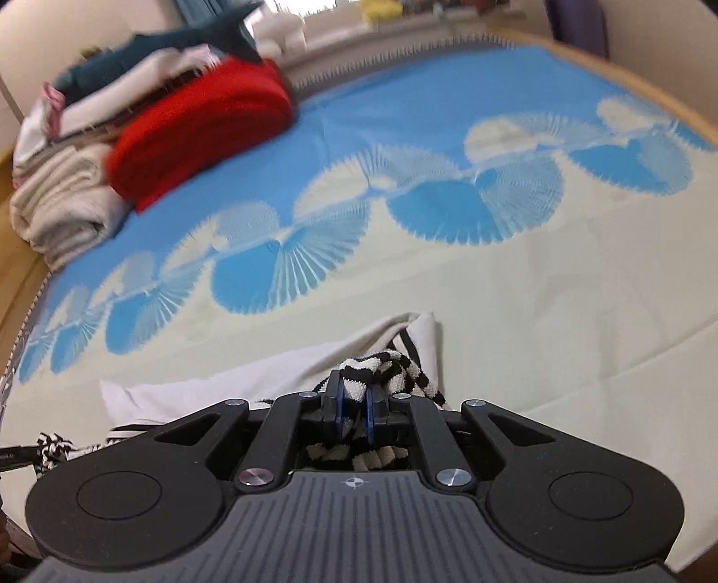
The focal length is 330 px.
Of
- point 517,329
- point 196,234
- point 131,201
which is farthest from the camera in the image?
point 131,201

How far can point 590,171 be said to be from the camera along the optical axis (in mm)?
383

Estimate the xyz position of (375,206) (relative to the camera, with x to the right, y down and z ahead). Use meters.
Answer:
(0.027, -0.141, 0.484)

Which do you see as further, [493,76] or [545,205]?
[493,76]

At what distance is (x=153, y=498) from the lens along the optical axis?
45mm

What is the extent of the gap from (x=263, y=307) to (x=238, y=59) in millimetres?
846

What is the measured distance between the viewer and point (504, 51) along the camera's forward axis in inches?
30.49

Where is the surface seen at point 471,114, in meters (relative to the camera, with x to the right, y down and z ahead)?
(0.226, -0.374, 0.568)

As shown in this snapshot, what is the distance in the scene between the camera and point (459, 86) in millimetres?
668

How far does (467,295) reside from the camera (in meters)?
0.340

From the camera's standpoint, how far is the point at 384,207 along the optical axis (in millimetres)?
476

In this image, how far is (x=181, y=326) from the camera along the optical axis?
0.477m

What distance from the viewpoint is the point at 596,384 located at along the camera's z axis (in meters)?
0.236

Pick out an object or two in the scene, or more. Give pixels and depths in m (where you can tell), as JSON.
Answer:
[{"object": "garment", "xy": [269, 377]}, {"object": "red folded blanket", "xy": [202, 130], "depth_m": 0.729}]

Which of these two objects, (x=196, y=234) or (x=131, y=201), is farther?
(x=131, y=201)

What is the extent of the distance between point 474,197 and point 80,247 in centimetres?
124.4

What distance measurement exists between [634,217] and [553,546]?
453 mm

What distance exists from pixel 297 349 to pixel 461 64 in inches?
36.48
